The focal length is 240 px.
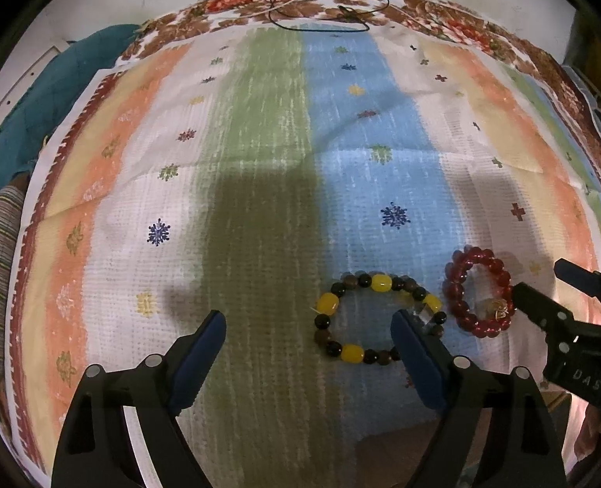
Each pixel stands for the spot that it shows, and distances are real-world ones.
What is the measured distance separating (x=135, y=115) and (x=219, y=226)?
257 millimetres

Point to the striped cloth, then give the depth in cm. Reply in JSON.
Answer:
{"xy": [265, 188], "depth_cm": 18.4}

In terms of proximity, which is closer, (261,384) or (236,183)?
(261,384)

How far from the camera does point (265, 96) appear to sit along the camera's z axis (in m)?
0.230

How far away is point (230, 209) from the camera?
177mm

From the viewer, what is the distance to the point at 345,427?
0.380 feet

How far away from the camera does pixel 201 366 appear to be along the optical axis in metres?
0.081

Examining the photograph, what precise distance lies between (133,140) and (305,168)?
0.731 feet

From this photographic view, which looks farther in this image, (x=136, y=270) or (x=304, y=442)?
(x=136, y=270)

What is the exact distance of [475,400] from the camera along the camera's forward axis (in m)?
0.046

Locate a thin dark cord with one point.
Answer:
[316, 30]

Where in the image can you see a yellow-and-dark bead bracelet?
[377, 319]

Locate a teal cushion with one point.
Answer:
(43, 110)

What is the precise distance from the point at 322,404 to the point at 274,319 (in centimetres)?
6.2

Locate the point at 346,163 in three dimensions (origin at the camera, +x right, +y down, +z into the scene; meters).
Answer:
(0.037, -0.067, 0.189)

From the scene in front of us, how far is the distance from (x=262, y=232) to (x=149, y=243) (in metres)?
0.095

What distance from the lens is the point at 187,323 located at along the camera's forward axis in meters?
0.143

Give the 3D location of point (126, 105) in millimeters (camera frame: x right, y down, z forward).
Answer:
(-283, -226, 262)

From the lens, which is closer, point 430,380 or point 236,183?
point 430,380

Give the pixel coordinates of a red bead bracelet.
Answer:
(478,291)

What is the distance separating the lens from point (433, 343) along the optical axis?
0.253 ft

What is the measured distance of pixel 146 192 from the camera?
18.6cm
